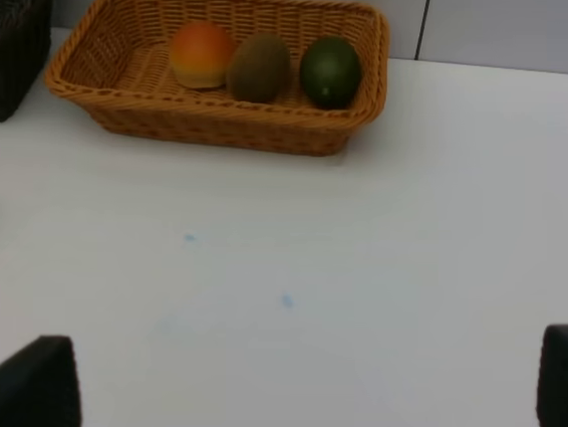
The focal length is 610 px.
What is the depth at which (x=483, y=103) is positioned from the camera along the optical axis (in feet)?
2.023

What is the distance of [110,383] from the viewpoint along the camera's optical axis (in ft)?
1.327

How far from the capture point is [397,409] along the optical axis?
0.396m

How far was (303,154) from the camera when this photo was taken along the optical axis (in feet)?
1.829

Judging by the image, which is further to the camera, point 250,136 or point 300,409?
point 250,136

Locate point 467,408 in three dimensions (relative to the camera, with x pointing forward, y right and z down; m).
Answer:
(0.397, 0.118, 0.125)

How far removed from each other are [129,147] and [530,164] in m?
0.365

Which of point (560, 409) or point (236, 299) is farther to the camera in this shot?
point (236, 299)

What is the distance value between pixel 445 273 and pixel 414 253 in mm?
28

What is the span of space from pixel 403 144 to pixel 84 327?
1.057 feet

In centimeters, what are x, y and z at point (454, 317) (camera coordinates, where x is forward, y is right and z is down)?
(44.3, 12.3, 7.5)

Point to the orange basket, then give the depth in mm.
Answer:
(220, 124), 525 mm

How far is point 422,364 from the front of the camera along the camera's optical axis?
418 mm

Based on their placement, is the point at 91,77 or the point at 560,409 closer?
the point at 560,409

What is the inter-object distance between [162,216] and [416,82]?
0.307m

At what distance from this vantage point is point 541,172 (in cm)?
55.0

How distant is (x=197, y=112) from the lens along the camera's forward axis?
0.502m

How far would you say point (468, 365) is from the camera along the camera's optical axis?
418 mm
